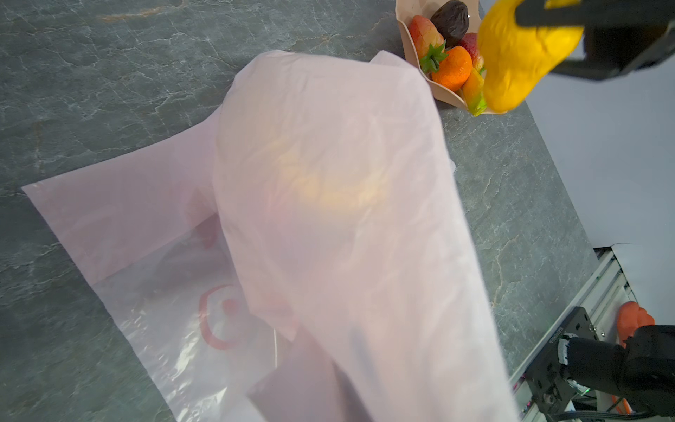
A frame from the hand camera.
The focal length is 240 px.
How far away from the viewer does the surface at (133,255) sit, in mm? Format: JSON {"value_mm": 193}
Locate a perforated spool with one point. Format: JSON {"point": null}
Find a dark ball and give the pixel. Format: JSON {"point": [451, 20]}
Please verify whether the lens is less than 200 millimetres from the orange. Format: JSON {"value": false}
